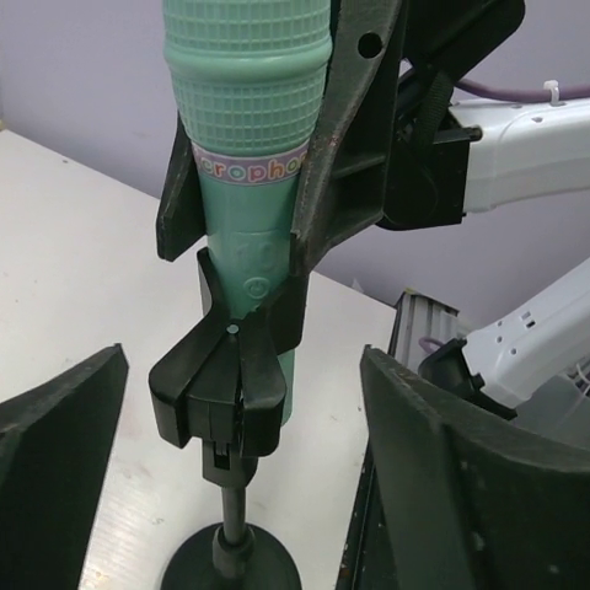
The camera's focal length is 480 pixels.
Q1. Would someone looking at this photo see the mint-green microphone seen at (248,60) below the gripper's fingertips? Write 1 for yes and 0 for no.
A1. 0

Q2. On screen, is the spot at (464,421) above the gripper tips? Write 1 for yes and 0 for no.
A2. 0

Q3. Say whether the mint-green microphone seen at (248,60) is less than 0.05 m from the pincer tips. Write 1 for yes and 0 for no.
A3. 0

